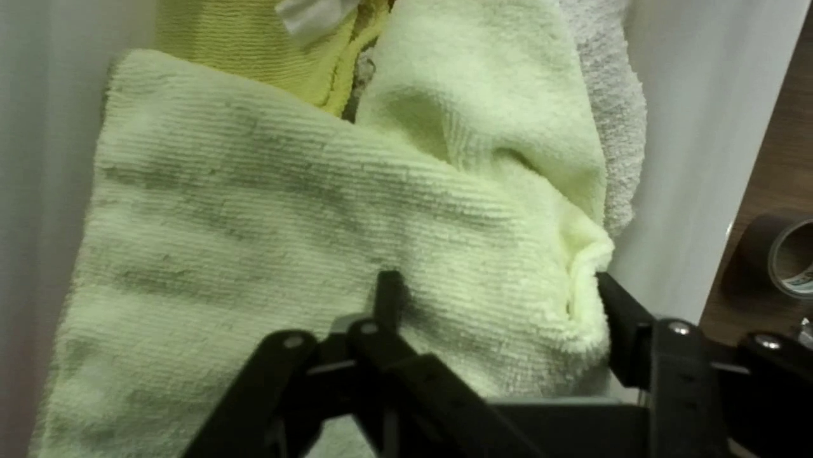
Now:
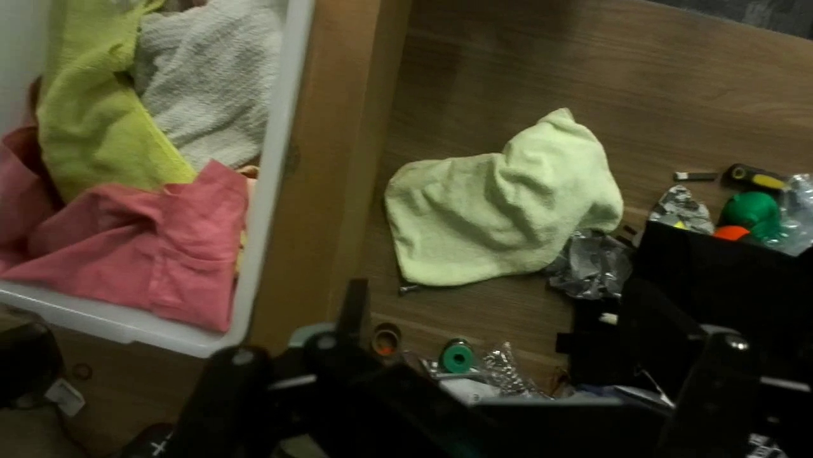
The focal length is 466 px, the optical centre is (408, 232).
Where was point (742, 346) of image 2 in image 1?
on the gripper
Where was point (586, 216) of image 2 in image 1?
out of view
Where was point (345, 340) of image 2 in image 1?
on the gripper
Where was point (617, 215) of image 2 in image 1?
out of view
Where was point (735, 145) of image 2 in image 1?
out of view
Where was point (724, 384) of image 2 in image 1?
on the gripper
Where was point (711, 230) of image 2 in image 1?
out of view
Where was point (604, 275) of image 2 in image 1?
out of view
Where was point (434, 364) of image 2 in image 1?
out of view
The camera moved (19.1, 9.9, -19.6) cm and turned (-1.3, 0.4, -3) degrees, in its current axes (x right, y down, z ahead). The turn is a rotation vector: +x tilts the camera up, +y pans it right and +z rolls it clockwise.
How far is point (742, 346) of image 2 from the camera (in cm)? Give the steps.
Match in image 1: it moves with the camera, so can't triangulate
Depth by eye ≈ 11.4 cm
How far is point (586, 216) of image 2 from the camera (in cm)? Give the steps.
Match in image 1: out of view, so can't triangulate
Depth by eye ≈ 68.5 cm
